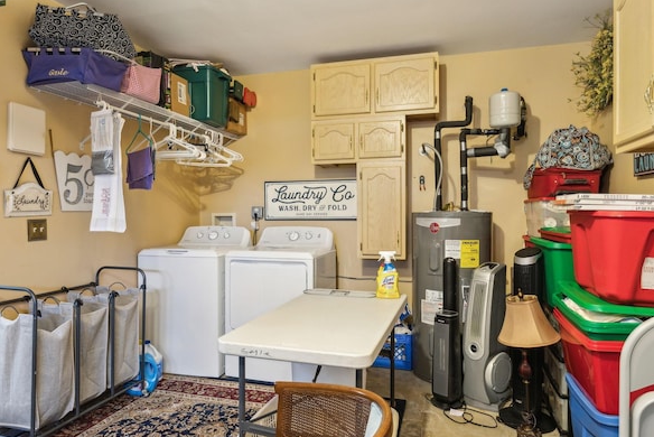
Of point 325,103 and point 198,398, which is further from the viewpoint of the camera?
point 325,103

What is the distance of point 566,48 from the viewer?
130 inches

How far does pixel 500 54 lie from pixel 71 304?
3.58 m

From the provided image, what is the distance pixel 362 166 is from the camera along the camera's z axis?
3.42 m

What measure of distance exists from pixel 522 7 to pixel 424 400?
8.73ft

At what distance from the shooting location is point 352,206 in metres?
3.72

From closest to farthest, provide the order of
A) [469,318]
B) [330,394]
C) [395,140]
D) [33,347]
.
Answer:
1. [330,394]
2. [33,347]
3. [469,318]
4. [395,140]

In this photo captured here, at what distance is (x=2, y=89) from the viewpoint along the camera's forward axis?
7.30ft

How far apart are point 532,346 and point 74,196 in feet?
9.29

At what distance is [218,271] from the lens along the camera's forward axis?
3.08 m

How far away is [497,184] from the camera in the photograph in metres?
3.46

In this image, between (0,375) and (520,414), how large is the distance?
2855 millimetres

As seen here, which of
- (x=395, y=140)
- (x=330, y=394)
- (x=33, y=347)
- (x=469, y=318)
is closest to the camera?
(x=330, y=394)

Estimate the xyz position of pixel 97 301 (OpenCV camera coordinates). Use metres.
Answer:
(-1.44, 0.52, 2.58)

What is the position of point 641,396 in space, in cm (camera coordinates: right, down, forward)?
(101, 57, 135)

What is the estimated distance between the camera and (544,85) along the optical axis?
3349 mm

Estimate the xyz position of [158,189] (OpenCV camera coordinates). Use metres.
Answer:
(-1.45, -0.25, 3.53)

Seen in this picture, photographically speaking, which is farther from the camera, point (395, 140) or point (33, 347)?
point (395, 140)

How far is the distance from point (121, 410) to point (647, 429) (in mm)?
2677

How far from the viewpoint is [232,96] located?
3.65 metres

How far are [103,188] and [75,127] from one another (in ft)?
1.75

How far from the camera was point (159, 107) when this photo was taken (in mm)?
2910

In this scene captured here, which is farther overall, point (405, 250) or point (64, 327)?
point (405, 250)
